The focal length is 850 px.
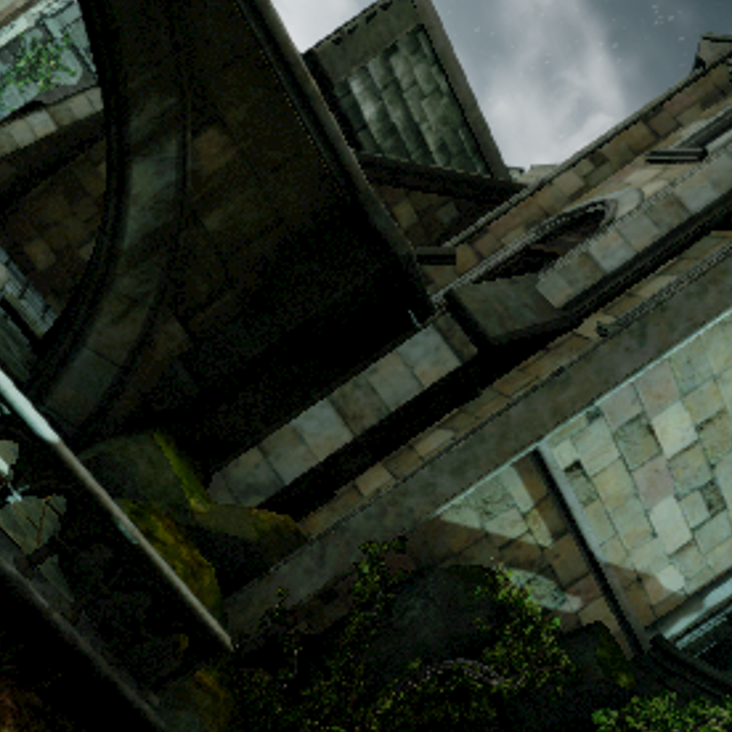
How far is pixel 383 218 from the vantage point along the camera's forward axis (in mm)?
10853

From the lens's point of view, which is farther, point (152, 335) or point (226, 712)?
point (152, 335)

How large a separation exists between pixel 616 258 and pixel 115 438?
6.93 m

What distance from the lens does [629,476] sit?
10.1m

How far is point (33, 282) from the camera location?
17.6 metres

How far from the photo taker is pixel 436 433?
1161cm

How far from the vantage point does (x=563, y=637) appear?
10.2 metres

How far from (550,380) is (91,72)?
40.0 metres

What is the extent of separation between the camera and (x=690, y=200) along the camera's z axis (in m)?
12.1

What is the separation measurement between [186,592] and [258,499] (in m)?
3.36

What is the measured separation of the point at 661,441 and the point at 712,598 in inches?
95.6

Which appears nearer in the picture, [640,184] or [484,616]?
[484,616]

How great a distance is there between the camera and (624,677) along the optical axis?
9.90m

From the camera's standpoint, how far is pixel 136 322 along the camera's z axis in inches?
414

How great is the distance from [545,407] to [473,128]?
13.1 metres

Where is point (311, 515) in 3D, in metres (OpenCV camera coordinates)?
(-0.74, 2.11, 11.46)

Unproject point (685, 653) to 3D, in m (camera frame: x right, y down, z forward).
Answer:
(4.00, 3.60, 10.05)

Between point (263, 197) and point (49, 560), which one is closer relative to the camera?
point (49, 560)

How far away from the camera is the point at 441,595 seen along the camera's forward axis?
892 centimetres

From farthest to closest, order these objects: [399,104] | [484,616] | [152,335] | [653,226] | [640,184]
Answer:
1. [399,104]
2. [640,184]
3. [653,226]
4. [152,335]
5. [484,616]

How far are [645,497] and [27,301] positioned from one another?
11.4 metres

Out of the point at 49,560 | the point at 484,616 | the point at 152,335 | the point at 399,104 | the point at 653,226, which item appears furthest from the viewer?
the point at 399,104

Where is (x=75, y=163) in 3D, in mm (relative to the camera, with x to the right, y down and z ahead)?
(-5537, -3622, 17494)
